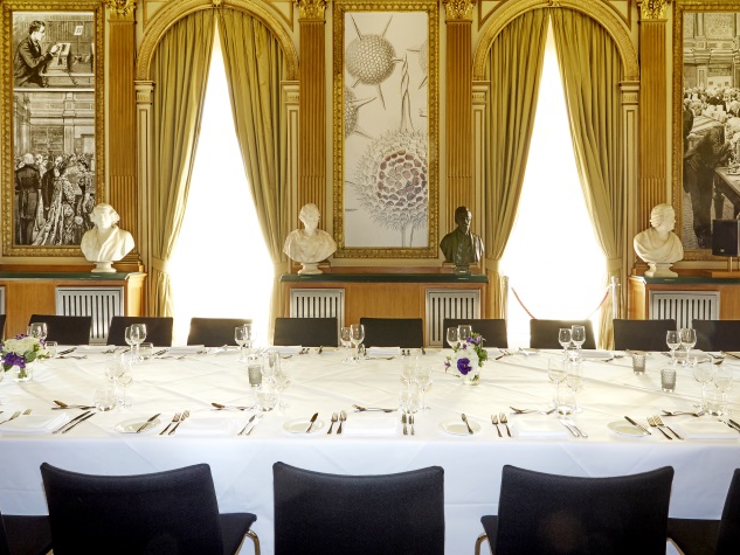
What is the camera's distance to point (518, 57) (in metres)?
7.23

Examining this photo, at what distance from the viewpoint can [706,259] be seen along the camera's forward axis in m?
7.23

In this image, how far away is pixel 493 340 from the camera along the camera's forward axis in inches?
190

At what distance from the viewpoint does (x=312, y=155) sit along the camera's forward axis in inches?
286

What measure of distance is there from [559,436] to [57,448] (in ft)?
6.29

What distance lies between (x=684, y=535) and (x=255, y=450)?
161 centimetres

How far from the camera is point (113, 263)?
7317mm

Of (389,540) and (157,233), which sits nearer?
(389,540)

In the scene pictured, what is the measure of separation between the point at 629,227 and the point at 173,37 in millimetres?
5233

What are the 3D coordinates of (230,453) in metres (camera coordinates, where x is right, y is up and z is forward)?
(-0.53, -0.68, 2.74)

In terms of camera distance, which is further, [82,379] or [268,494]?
[82,379]

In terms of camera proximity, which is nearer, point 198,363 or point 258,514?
point 258,514

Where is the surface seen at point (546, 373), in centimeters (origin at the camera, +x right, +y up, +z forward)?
(95, -51, 377)

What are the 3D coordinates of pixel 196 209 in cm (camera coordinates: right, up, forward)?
(-189, 75, 767)

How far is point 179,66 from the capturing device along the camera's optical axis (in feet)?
24.2

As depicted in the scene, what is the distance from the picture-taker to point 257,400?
313cm

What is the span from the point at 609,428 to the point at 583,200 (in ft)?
16.4

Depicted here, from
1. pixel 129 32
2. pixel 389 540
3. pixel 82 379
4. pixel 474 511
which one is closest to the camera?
pixel 389 540

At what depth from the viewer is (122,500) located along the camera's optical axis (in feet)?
6.99

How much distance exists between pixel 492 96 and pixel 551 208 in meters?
1.38

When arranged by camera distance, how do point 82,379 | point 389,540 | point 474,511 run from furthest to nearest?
1. point 82,379
2. point 474,511
3. point 389,540

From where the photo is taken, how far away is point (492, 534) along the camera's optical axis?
2536 mm

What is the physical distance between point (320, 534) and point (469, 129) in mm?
5675
